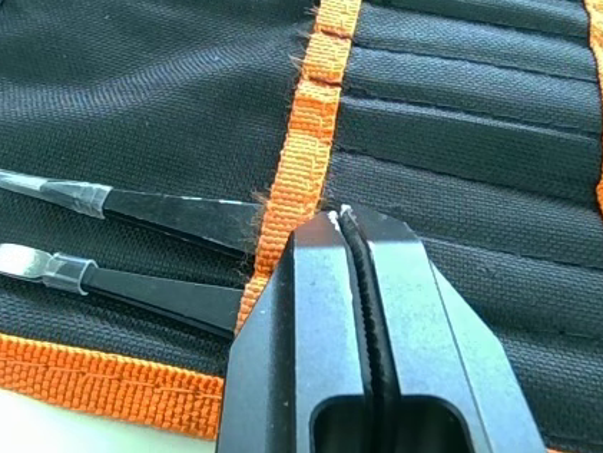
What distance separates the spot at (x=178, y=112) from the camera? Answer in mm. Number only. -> 115
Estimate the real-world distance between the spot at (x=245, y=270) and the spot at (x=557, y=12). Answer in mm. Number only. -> 106
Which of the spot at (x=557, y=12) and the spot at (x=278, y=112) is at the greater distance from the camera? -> spot at (x=557, y=12)
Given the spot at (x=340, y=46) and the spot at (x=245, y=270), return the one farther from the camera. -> spot at (x=340, y=46)
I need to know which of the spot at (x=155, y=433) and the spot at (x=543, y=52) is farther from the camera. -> spot at (x=543, y=52)
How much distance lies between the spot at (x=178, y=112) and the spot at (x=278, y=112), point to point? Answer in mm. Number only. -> 21
